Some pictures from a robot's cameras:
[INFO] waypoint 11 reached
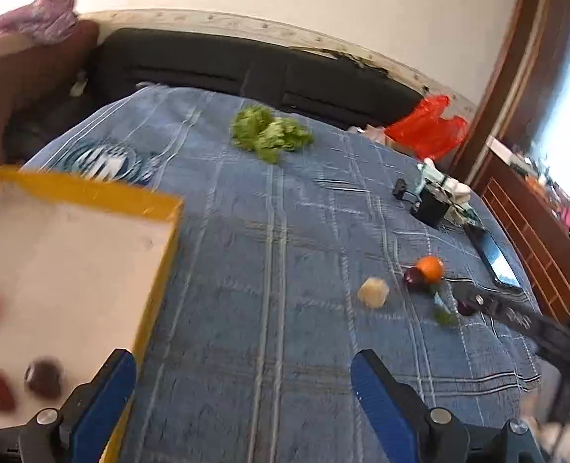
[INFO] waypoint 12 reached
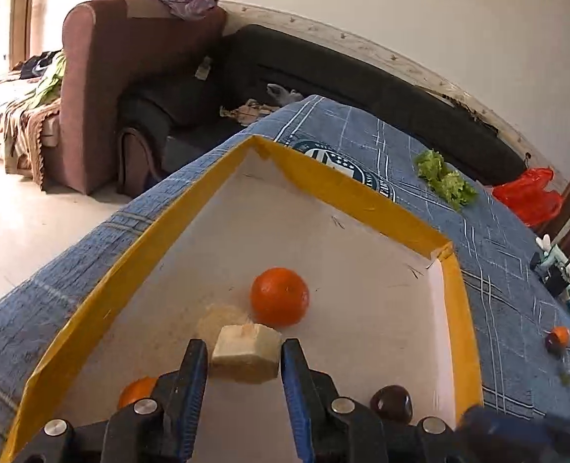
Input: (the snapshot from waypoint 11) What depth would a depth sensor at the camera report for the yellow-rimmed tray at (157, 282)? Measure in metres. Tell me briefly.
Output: Around 0.196 meters.
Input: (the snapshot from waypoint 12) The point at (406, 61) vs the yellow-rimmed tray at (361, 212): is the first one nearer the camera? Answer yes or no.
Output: No
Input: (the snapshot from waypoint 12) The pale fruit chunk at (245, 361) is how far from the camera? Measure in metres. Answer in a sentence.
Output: The depth is 0.104 meters.
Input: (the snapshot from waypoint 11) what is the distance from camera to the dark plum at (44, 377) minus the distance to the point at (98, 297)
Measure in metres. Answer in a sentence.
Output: Depth difference is -0.078 meters.
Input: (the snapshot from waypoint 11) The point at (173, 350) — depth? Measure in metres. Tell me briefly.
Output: Depth: 0.199 meters.
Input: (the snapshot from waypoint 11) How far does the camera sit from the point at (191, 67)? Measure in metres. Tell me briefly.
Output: Roughly 1.296 meters from the viewpoint.
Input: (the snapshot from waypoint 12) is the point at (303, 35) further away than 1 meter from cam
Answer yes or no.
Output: Yes
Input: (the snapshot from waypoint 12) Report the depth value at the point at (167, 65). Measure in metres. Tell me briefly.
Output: 1.180 meters.
